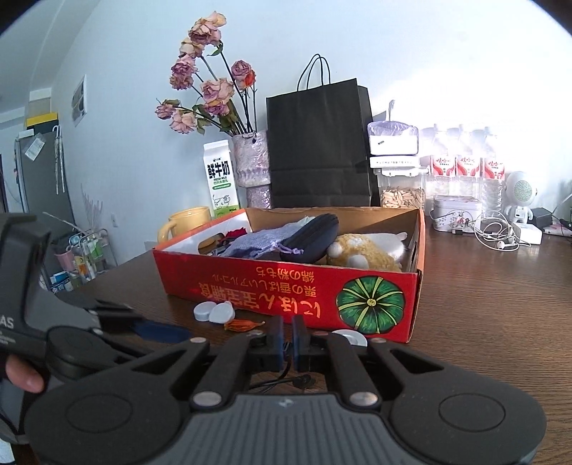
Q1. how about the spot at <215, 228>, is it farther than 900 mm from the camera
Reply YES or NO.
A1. NO

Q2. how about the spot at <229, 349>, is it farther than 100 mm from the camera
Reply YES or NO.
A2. NO

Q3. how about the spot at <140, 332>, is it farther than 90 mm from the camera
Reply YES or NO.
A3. YES

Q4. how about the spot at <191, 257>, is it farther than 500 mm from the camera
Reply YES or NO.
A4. NO

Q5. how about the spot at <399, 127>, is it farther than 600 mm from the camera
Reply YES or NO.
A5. NO

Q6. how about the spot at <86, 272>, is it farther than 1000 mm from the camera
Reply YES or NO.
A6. YES

